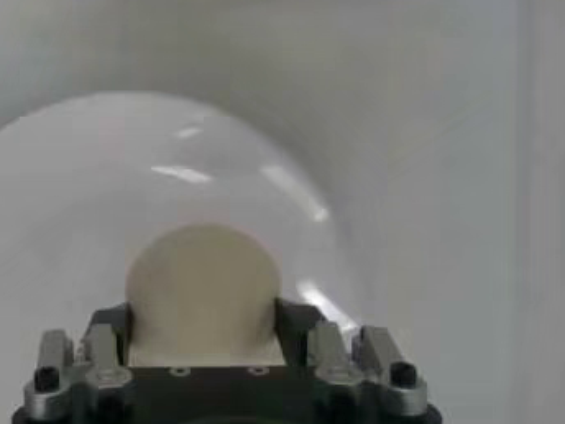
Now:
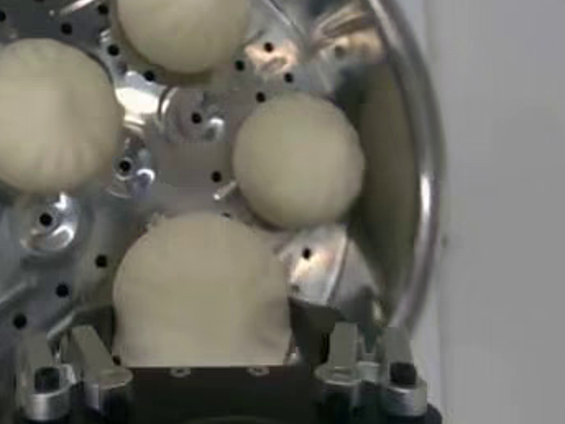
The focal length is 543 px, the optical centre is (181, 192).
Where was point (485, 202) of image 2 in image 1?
out of view
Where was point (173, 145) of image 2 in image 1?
out of view
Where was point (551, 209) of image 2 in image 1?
out of view
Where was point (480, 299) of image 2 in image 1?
out of view
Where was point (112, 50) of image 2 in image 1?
out of view
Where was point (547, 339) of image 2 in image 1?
out of view
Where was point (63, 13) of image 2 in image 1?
out of view
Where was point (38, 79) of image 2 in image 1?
out of view
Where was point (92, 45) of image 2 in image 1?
out of view
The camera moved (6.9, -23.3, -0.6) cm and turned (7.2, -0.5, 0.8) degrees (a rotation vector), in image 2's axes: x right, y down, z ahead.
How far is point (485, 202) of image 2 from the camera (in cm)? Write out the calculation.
Match in image 1: out of view, so can't triangulate
Estimated depth ≈ 49.2 cm
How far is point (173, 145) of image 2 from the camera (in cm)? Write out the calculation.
Match in image 1: out of view, so can't triangulate
Estimated depth ≈ 30.4 cm
